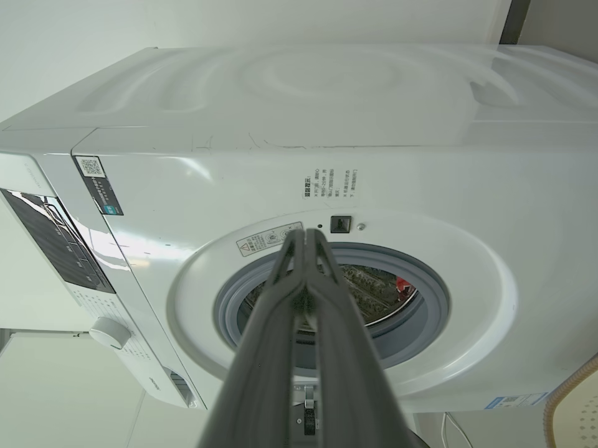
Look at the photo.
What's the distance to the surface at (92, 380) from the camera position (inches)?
Around 54.1 in
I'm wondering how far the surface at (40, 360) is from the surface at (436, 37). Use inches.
Around 80.4 in
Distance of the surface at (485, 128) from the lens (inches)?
Around 11.3 in
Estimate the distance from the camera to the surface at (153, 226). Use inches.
Around 12.6 in
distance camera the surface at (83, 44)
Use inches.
Around 28.1 in
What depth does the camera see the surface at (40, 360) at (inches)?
Around 56.5 in
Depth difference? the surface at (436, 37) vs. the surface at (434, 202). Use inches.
Around 17.2 in
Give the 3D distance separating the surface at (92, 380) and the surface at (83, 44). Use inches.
Around 54.3 in
